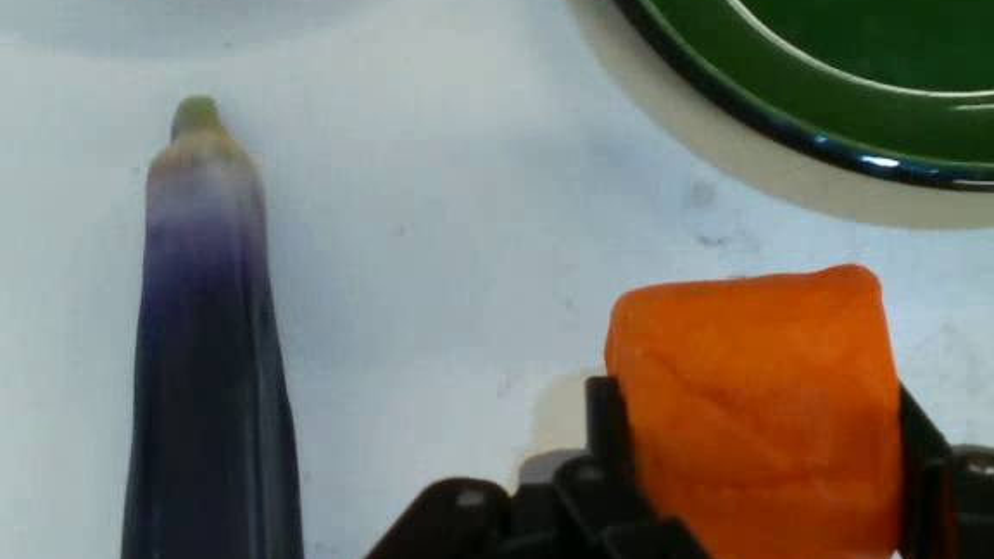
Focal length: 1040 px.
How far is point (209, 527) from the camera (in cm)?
25.8
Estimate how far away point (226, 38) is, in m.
0.321
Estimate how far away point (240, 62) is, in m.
0.319
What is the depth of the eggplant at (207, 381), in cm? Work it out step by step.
Real size ≈ 3.9 cm
Endpoints: (135, 381), (283, 381)
Size in pixels = 283 - 135 = 148 px
Depth = focal length × real size / size in pixels = 1040 × 3.9 / 148 = 27.4 cm
